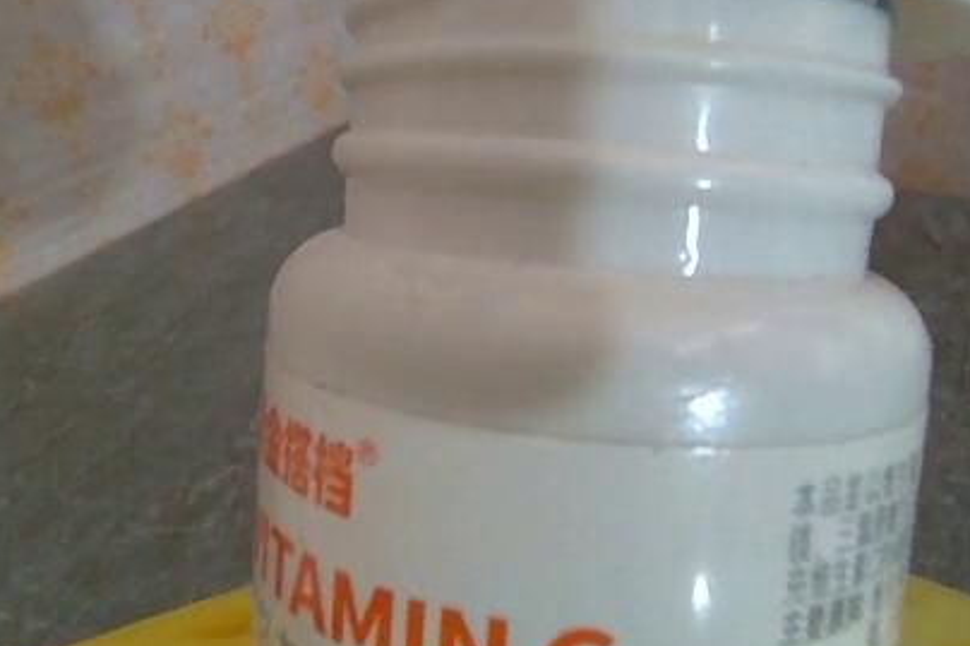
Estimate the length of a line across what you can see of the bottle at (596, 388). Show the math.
True size ~ 4.1 cm
Opposite edges: (265, 377), (925, 399)
Size in pixels = sqrt((925 - 265)**2 + (399 - 377)**2) = 660 px
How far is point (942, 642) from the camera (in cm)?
6.8
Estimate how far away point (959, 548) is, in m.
0.31
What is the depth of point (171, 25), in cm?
59.7
